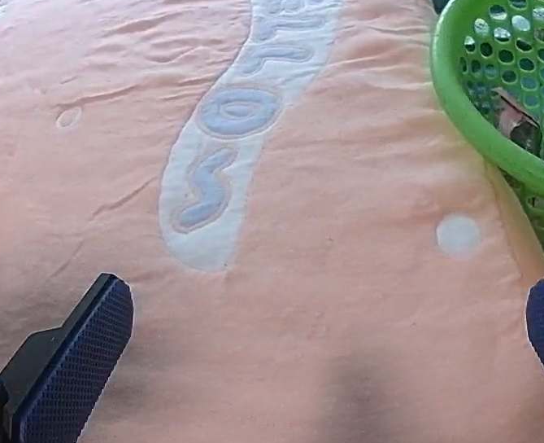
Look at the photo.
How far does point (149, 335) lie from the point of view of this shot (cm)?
23.0
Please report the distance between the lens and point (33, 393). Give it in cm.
7.7
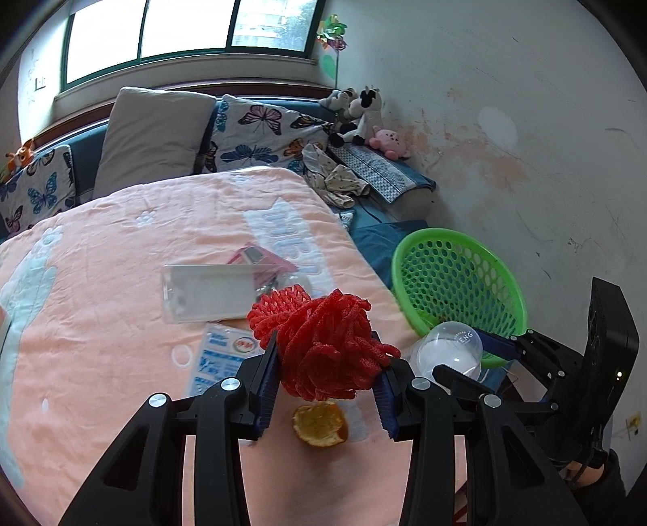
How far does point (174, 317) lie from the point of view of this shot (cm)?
21.2
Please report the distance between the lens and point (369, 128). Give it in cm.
110.4
